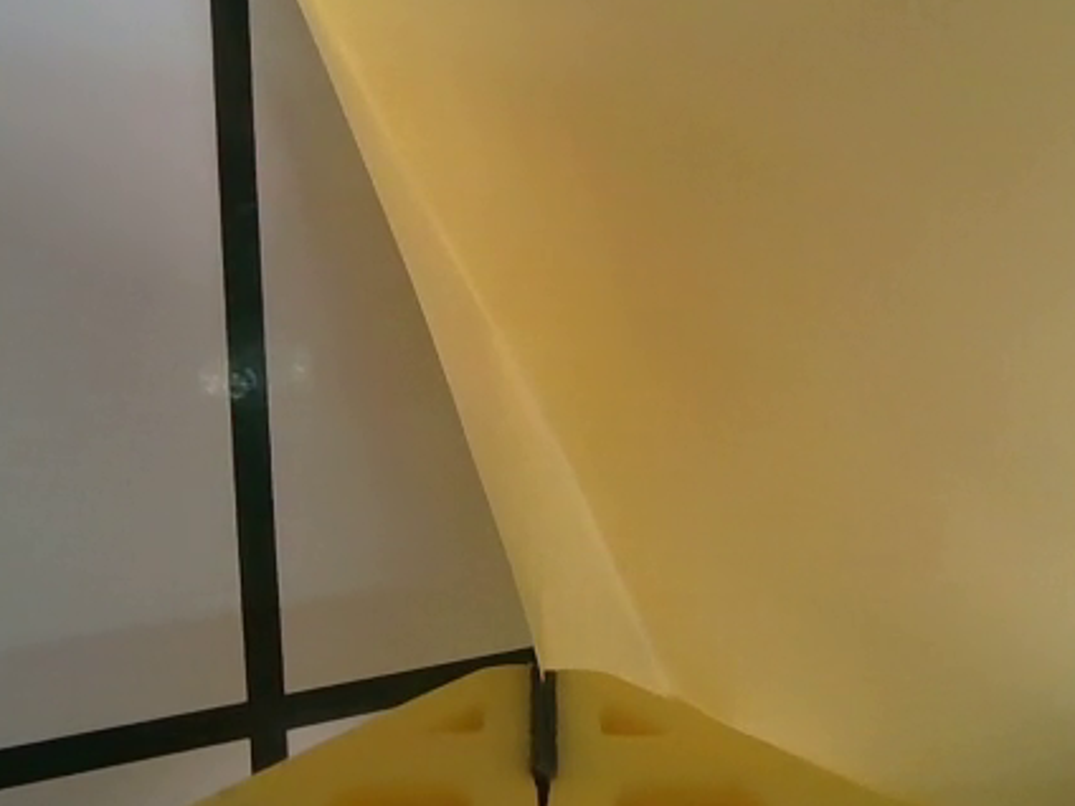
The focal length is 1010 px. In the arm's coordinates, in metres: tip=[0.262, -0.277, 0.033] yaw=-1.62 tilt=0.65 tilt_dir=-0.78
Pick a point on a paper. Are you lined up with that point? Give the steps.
Paper: pixel (779, 173)
Going straight down, the gripper lands at: (444, 652)
Offset right in the image ≈ 0.028 m
Offset up in the image ≈ 0.054 m
Image right, in the arm's axes = (cos(yaw), sin(yaw)) = (cos(-1.62), sin(-1.62)) = (-0.049, -0.999)
Image up, in the arm's axes = (-sin(yaw), cos(yaw)) = (0.999, -0.049)
Move = offset right × image right + offset up × image up = 0.028 × (-0.049, -0.999) + 0.054 × (0.999, -0.049) = (0.053, -0.031) m
Target = tip + move = (0.262, -0.277) + (0.053, -0.031) = (0.315, -0.308) m
Length of the move = √(0.053² + (-0.031)²) = 0.061 m
Lined up (within 0.02 m)? 0.061 ≥ 0.02, so no
